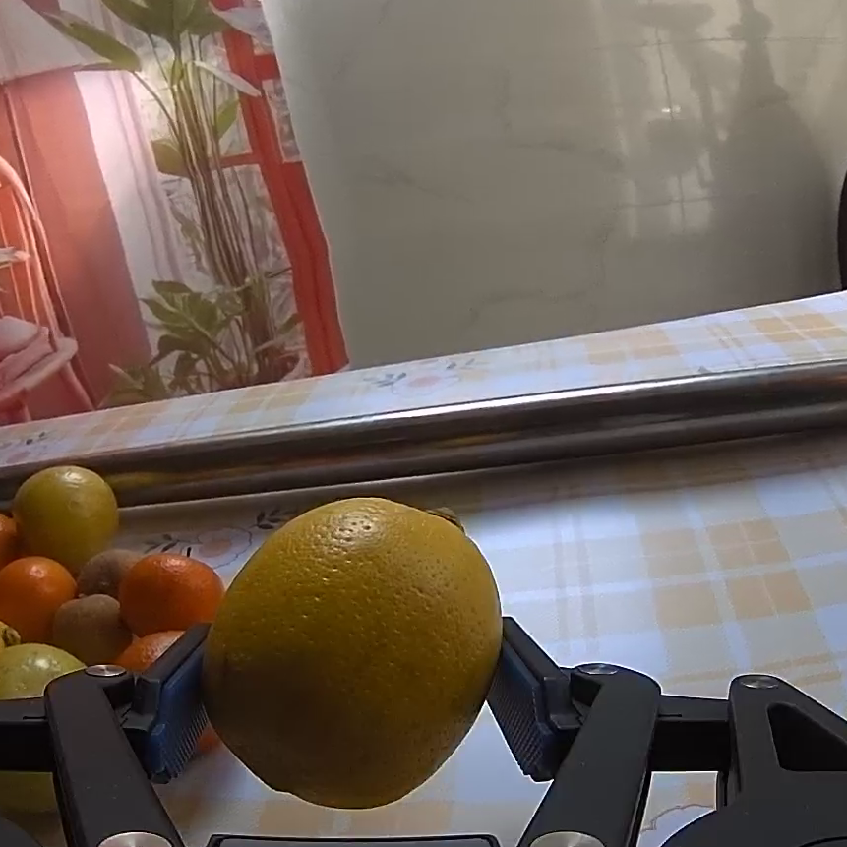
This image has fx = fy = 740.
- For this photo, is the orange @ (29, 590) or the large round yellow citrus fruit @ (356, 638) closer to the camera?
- The large round yellow citrus fruit.
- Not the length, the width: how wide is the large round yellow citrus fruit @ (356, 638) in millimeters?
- 44 mm.
